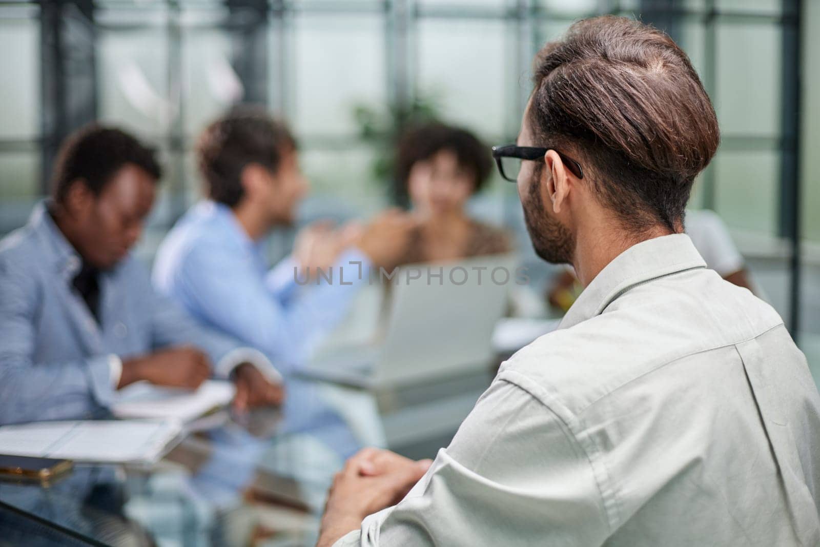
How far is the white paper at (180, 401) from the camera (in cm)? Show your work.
Edges: (111, 403), (232, 399)
Real size: about 18.0 cm
Size in pixels = sqrt((232 - 111)^2 + (403 - 399)^2) = 121 px
Focal length: about 2350 px
Depth = focal length * real size / size in pixels = 2350 * 18.0 / 121 = 349.6 cm
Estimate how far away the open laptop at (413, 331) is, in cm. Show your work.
Edges: (302, 369), (515, 257)
Real size: about 37.9 cm
Size in pixels = sqrt((515 - 302)^2 + (369 - 257)^2) = 241 px
Depth = focal length * real size / size in pixels = 2350 * 37.9 / 241 = 369.6 cm
